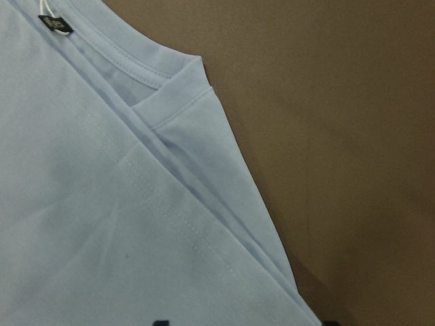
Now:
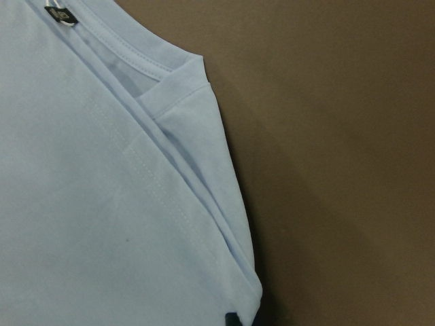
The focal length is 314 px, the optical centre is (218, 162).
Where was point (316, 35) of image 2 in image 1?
[373, 38]
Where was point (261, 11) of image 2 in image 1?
[310, 15]
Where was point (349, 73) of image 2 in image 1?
[414, 77]
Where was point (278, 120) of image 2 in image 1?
[335, 131]
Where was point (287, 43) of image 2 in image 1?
[341, 47]
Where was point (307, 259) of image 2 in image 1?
[378, 290]
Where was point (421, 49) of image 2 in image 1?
out of view
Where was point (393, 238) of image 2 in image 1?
out of view
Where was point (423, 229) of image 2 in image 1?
out of view
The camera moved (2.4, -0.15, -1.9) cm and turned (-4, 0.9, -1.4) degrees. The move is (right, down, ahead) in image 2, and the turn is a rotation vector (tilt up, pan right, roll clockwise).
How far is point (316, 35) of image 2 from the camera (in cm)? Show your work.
In image 1: (373, 38)
Lens distortion: small
Without the rotation = (373, 38) rotated by (4, -0.9, 1.4) degrees = (375, 17)
Parallax in x = 375 - 316 = 59 px
Pixels from centre = 375 - 218 = 157 px
Depth = (focal length * move right - pixels from centre * move ahead) / parallax = (314 * 2.4 - 157 * (-1.9)) / 59 = (753.6 - (-298.3)) / 59 = 1051.9 / 59 = 17.8 cm
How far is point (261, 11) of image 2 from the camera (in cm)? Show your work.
In image 1: (310, 15)
Lens distortion: small
Without the rotation = (310, 15) rotated by (4, -0.9, 1.4) degrees = (312, -10)
Parallax in x = 312 - 261 = 51 px
Pixels from centre = 312 - 218 = 94 px
Depth = (focal length * move right - pixels from centre * move ahead) / parallax = (314 * 2.4 - 94 * (-1.9)) / 51 = (753.6 - (-178.6)) / 51 = 932.2 / 51 = 18.3 cm
